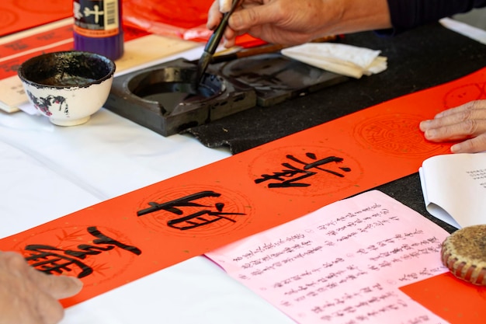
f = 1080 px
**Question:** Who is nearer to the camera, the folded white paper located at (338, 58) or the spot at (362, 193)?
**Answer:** the spot at (362, 193)

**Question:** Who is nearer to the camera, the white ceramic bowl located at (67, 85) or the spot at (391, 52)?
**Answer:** the white ceramic bowl located at (67, 85)

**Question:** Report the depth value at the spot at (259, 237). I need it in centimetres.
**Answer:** 112.8 cm

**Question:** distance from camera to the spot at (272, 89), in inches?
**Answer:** 56.4 in

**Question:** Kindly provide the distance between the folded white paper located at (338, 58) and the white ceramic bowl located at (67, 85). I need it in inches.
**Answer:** 15.4 in

